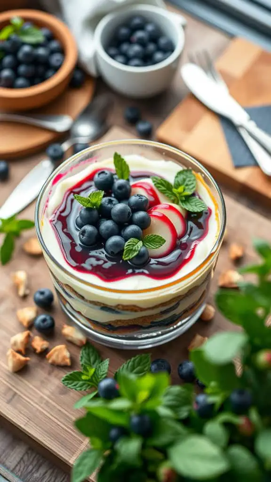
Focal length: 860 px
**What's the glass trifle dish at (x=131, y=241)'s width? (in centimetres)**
15.0 cm

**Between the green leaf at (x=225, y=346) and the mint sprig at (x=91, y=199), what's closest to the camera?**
The green leaf

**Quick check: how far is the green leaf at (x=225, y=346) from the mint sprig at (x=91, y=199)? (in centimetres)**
21.7 cm

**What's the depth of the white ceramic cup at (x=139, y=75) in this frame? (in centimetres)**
92.5 cm

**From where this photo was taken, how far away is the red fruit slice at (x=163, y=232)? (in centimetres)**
70.6 cm

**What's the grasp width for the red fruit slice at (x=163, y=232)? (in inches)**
1.4 in

